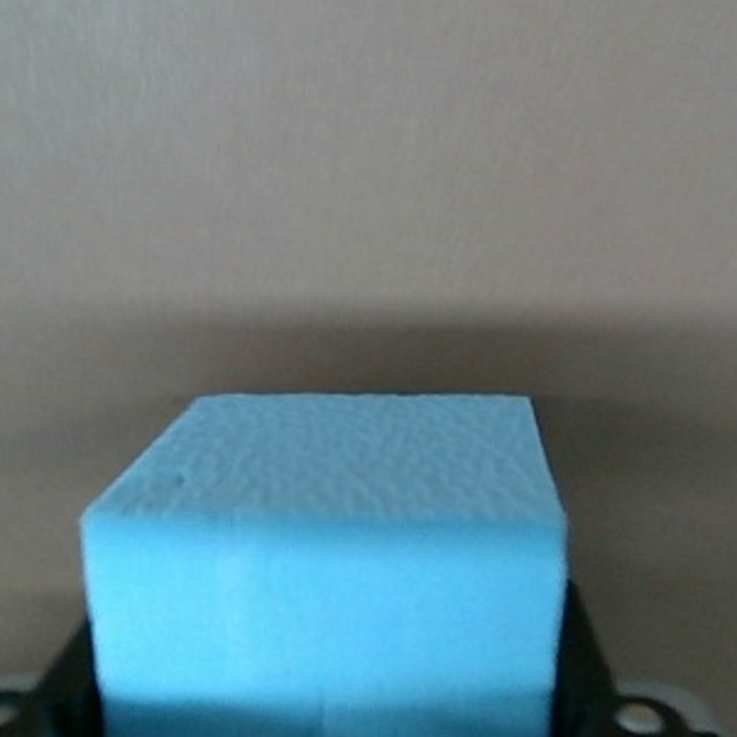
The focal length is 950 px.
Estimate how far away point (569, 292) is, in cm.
17.8
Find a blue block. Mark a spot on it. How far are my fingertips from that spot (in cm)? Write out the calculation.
Where the fingertips would meet: at (344, 621), depth ≈ 16.4 cm
Blue block: at (329, 571), depth ≈ 11.9 cm
Forward = object depth - fingertip depth = 11.9 - 16.4 = -4.5 cm
Right of the fingertips ≈ 0.1 cm
Down from the fingertips ≈ -2.3 cm
Total distance = √(forward² + right² + down²) = √((-4.5)² + 0.1² + (-2.3)²) = 5.1 cm
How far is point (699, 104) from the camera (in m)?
0.18
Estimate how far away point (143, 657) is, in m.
0.12
